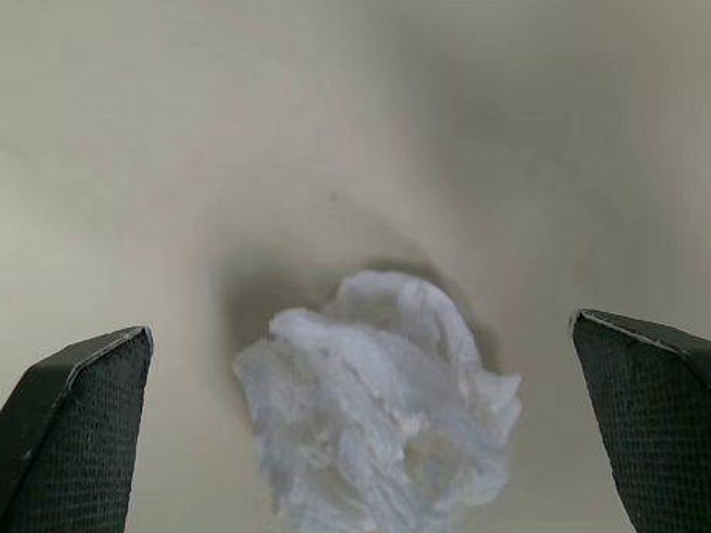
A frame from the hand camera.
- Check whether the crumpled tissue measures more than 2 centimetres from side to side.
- Yes.
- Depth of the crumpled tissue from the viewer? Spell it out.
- Twelve centimetres.
